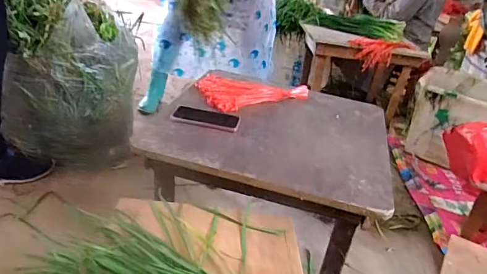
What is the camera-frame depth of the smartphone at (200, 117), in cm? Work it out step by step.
Edge pixels: (173, 112), (238, 125)
True span parallel to the image plane ~ 17.0 cm
Apparent span = sqrt((238 - 173)**2 + (125 - 112)**2) = 66 px
Focal length ~ 410 px
Depth = focal length * true span / apparent span = 410 * 17.0 / 66 = 105.6 cm
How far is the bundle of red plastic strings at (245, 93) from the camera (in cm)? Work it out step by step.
Edge pixels: (195, 83), (307, 97)
True span parallel to the image plane ~ 33.1 cm
Apparent span = sqrt((307 - 195)**2 + (97 - 83)**2) = 113 px
Depth = focal length * true span / apparent span = 410 * 33.1 / 113 = 120.1 cm
